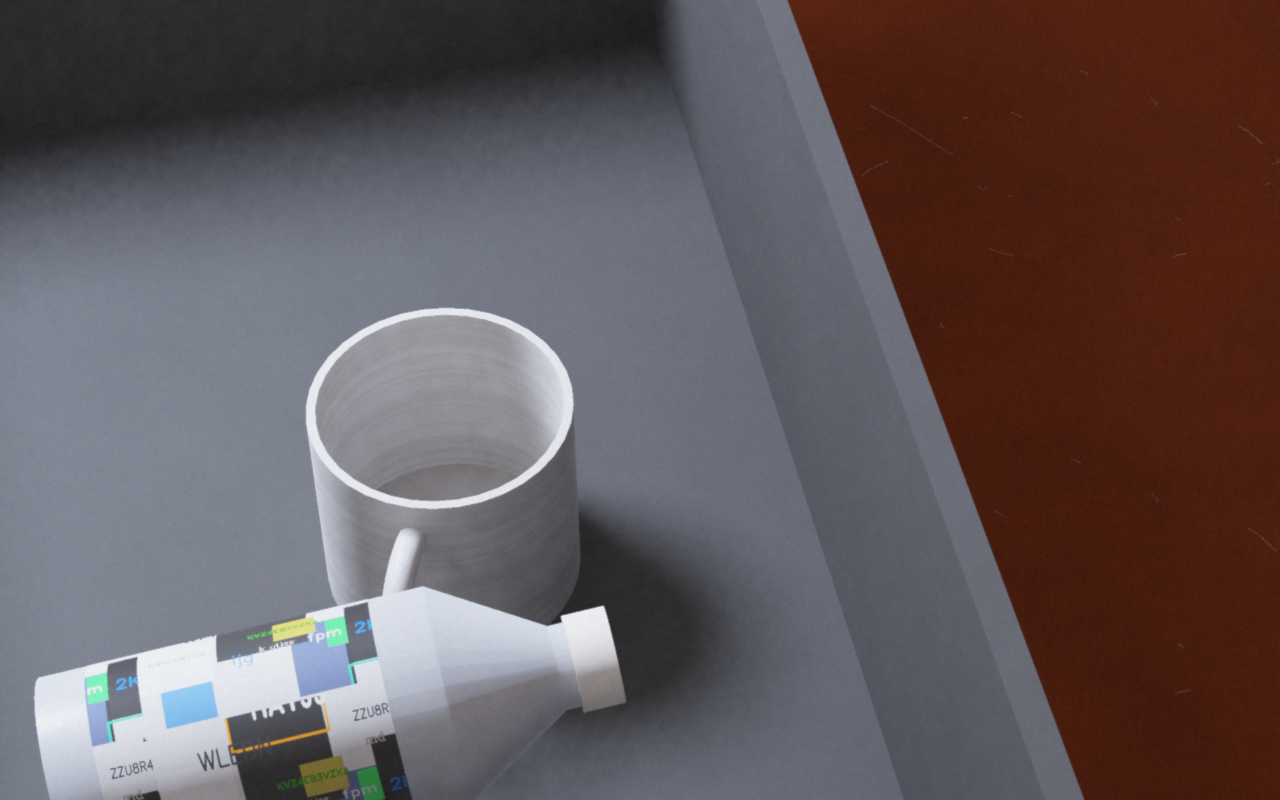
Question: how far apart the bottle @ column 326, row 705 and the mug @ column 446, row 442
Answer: As the crow flies, the bottle @ column 326, row 705 to the mug @ column 446, row 442 is 9.6in.

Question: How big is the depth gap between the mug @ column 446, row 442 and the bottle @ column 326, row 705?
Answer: From the camera, the mug @ column 446, row 442 is more distant than the bottle @ column 326, row 705 by 9.1in.

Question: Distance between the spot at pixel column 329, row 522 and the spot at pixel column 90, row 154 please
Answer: The straight-line distance between the spot at pixel column 329, row 522 and the spot at pixel column 90, row 154 is 10.5in.

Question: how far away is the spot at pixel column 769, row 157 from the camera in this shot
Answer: The spot at pixel column 769, row 157 appears at a camera distance of 44.1in.

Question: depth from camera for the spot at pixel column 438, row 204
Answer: The spot at pixel column 438, row 204 is at a depth of 49.9in.

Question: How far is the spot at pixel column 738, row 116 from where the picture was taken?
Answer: The range from the camera to the spot at pixel column 738, row 116 is 46.0in.

